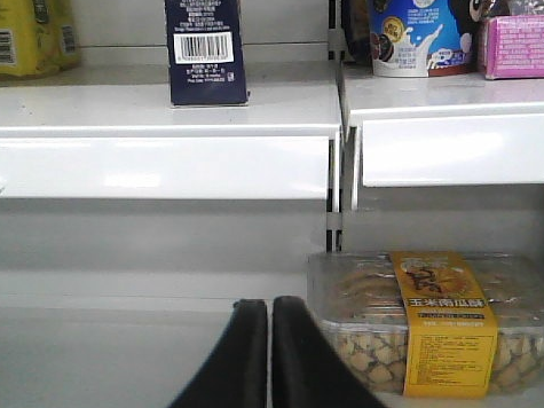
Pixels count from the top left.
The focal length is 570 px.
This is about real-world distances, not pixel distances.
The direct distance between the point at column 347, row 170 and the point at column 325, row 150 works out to 14 mm.
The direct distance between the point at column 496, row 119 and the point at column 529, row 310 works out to 322 mm.
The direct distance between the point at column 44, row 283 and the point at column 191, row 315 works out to 189 mm.
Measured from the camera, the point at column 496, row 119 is 235 mm away.
